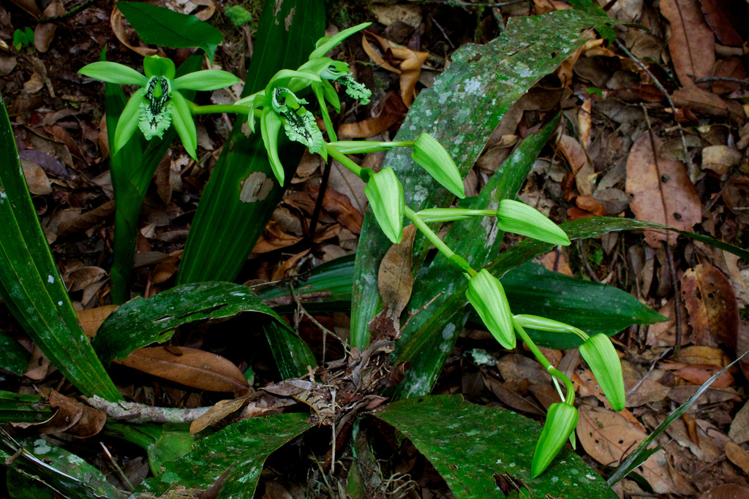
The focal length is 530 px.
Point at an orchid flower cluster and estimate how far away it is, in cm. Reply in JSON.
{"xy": [379, 195], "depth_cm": 25.7}
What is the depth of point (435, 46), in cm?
46.0
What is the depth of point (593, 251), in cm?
44.1
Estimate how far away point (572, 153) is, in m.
0.454
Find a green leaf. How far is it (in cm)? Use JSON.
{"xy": [510, 261], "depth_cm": 29.0}
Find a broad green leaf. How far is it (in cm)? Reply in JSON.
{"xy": [462, 127], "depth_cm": 31.4}
